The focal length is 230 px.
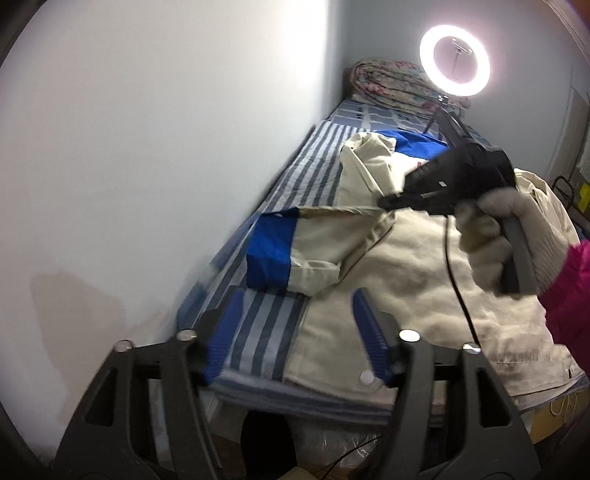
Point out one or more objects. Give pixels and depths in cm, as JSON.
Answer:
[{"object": "jacket", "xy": [406, 266], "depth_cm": 25.5}, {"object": "white wall", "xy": [148, 148], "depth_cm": 13.8}]

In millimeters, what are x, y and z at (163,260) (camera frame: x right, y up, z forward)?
(-125, -26, 186)

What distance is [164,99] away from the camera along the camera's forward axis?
13.6 cm

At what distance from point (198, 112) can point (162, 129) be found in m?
0.051

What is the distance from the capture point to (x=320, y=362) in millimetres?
174

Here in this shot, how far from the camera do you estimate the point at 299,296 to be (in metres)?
0.240

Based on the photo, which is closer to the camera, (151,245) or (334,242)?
(151,245)

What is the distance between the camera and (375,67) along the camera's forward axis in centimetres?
90.6

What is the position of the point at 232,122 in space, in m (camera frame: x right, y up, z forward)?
(-0.077, 0.135, 0.246)

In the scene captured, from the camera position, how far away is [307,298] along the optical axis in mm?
233

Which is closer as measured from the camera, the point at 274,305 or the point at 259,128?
the point at 274,305

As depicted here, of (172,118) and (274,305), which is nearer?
(172,118)

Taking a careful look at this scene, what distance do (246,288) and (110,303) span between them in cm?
14.9

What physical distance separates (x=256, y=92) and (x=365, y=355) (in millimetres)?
349

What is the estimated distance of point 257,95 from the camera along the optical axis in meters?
0.283

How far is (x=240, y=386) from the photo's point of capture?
0.559ft

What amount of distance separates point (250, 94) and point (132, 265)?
253mm

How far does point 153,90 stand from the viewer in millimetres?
121
